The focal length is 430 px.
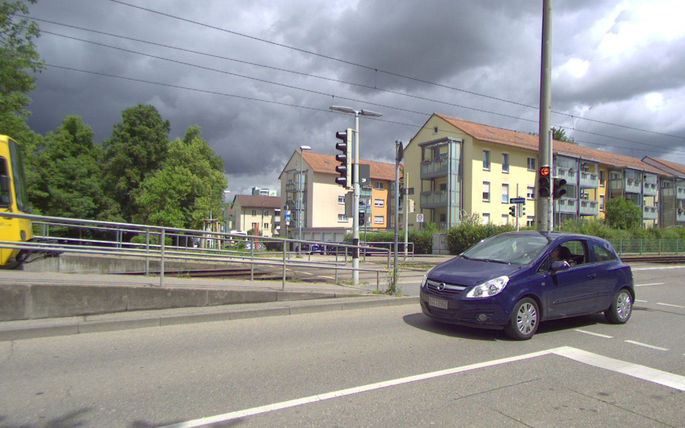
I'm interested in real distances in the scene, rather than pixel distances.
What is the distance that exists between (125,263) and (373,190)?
57.0m

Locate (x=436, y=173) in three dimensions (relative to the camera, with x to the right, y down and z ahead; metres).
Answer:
(7.99, -3.30, 37.20)

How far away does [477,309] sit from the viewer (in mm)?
6383

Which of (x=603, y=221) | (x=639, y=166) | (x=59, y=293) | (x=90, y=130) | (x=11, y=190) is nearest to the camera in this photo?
(x=59, y=293)

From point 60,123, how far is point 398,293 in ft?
208

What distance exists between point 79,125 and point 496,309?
65.1 m

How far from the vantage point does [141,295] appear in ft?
21.3

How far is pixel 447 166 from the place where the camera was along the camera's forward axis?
120ft

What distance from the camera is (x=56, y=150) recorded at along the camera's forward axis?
183 ft

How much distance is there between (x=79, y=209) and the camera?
5655cm

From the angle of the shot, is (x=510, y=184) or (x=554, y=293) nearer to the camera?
(x=554, y=293)

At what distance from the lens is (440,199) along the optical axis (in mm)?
36816

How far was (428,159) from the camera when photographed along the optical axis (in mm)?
38041

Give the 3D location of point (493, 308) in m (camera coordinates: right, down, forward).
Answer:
(2.17, 1.32, 6.25)

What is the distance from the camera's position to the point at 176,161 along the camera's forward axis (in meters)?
52.5

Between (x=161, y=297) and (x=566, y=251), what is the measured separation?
245 inches

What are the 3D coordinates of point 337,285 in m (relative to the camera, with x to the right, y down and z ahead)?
(-0.11, 1.50, 9.49)

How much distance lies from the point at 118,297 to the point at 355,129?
653 cm

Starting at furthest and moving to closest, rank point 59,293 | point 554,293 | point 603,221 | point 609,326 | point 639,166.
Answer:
point 639,166 → point 603,221 → point 609,326 → point 554,293 → point 59,293

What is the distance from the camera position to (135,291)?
6.48m

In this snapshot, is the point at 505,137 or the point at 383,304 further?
the point at 505,137

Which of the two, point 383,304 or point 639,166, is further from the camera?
point 639,166

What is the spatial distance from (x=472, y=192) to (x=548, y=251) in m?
29.6
